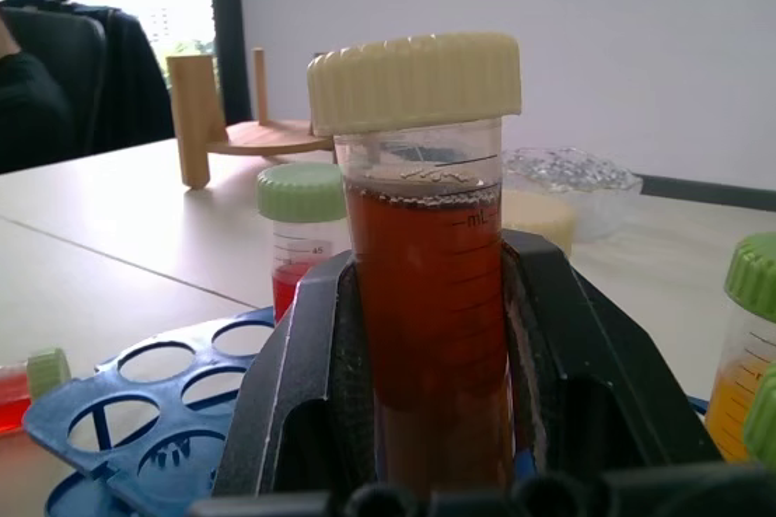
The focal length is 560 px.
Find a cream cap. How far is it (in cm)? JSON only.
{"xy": [429, 80], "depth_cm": 7.2}
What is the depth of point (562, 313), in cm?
7.0
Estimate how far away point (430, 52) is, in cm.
7.1
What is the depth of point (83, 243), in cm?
41.8
